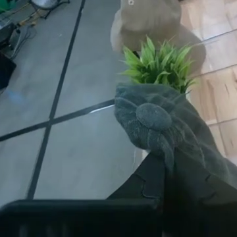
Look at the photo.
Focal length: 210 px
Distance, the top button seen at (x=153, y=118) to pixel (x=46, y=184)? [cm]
184.7 centimetres
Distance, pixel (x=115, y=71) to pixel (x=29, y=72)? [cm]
159.1 centimetres
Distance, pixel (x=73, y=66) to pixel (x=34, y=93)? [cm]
58.8 centimetres
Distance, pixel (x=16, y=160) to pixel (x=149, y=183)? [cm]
234.1 centimetres
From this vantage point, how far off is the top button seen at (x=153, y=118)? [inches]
4.1 inches
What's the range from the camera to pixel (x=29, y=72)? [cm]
317.2 centimetres
